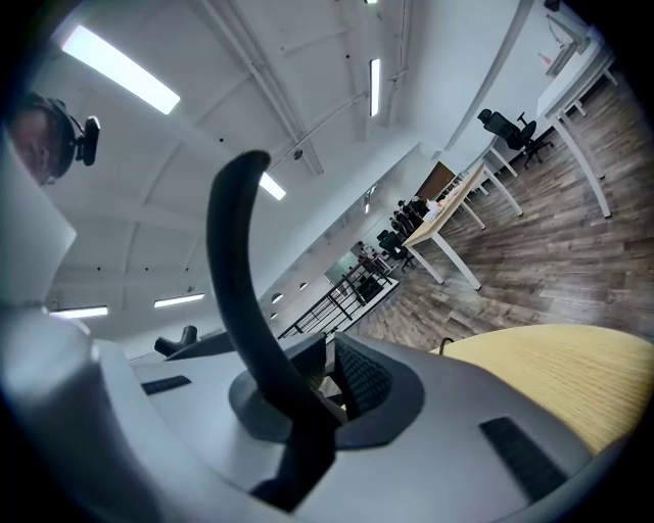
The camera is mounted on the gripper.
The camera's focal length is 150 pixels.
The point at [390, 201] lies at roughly 16.3 feet from the camera.
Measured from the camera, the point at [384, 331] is 6.7 feet away.
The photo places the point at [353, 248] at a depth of 17.0 feet.
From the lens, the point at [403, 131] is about 11.7 feet away.
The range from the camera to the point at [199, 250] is 11.0 feet.
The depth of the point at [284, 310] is 17.3 feet.
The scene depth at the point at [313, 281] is 17.0 feet.
